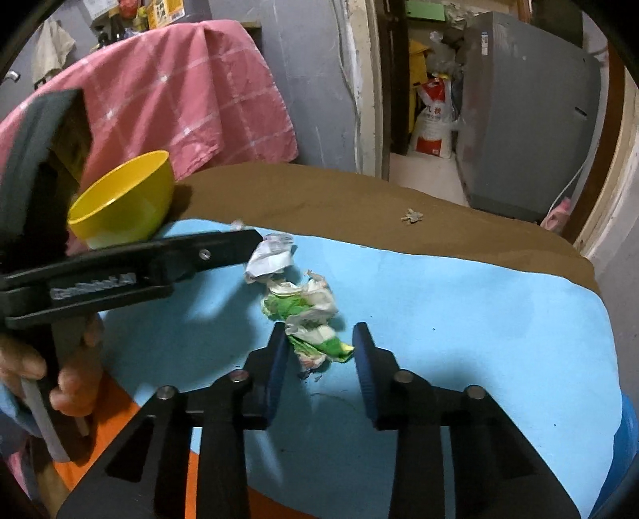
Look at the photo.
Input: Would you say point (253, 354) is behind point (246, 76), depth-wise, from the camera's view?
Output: no
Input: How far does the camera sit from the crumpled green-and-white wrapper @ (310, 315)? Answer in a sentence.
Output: Measured from the camera, the crumpled green-and-white wrapper @ (310, 315) is 112 millimetres away.
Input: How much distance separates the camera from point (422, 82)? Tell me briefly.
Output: Point (422, 82) sits 961 millimetres from the camera.
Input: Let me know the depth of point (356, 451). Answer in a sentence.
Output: From where the picture was taken, point (356, 451) is about 85 millimetres away.
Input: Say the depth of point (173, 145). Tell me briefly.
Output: The depth of point (173, 145) is 302 millimetres.
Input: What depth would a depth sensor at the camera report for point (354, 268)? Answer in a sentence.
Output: The distance from the camera to point (354, 268) comes out to 138 millimetres.
